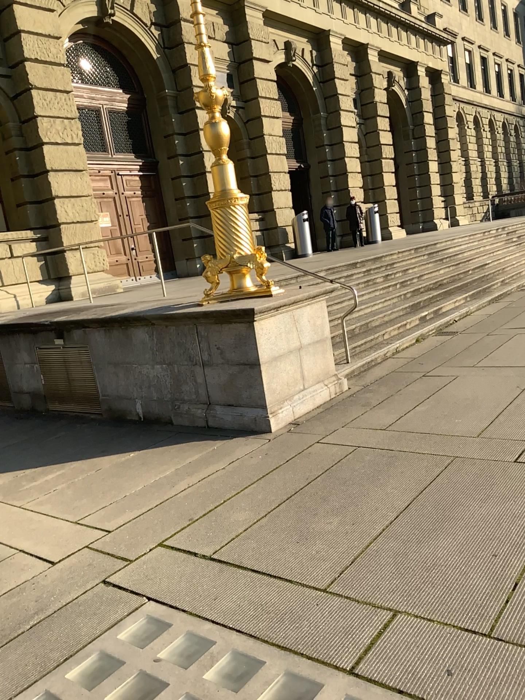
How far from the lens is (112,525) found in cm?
367

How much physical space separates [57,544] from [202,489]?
999mm

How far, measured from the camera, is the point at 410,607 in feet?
7.92

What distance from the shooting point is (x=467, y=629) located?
7.29ft

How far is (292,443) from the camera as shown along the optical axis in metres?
4.65

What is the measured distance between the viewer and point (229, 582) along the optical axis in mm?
2832

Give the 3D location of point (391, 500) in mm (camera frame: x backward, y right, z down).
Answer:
(-3406, 760, 925)

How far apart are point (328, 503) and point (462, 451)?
43.3 inches

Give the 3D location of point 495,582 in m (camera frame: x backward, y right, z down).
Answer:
(-2.47, 0.99, 1.02)

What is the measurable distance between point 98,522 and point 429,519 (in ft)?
6.74

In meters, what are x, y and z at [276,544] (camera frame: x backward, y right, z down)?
(-3.12, 0.08, 1.08)

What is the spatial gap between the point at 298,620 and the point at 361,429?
7.87 feet

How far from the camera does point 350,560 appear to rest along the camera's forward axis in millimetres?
2840

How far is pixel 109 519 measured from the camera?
3.76 m

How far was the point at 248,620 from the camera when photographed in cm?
253

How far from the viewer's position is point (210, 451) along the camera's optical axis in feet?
15.7
